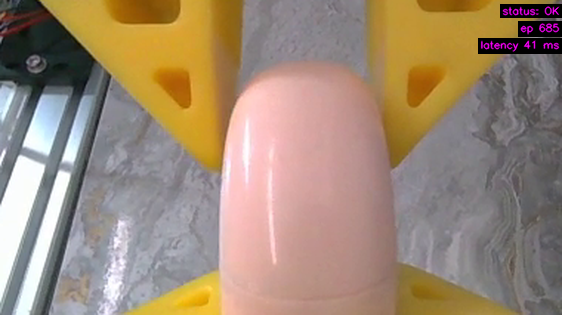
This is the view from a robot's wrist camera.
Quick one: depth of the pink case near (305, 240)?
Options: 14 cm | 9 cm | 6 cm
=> 6 cm
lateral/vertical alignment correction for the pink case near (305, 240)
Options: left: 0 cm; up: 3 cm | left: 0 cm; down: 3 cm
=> left: 0 cm; up: 3 cm
